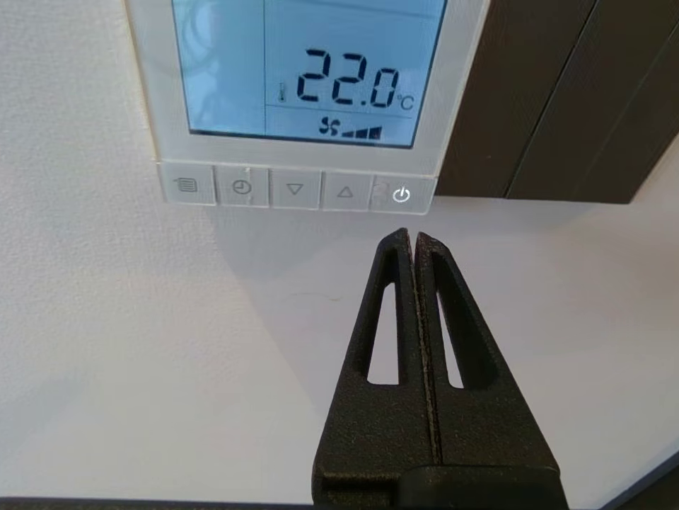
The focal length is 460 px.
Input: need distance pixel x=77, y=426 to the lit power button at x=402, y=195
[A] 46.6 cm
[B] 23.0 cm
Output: [B] 23.0 cm
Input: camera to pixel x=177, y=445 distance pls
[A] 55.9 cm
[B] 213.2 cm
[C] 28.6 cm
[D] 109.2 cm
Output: [C] 28.6 cm
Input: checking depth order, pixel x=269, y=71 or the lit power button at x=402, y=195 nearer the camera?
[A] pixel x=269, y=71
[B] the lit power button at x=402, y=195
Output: [A] pixel x=269, y=71
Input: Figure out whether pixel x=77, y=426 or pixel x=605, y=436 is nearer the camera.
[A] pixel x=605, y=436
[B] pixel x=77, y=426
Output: [B] pixel x=77, y=426
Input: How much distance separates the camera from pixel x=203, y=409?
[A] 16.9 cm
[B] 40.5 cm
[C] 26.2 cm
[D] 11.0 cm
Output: [C] 26.2 cm
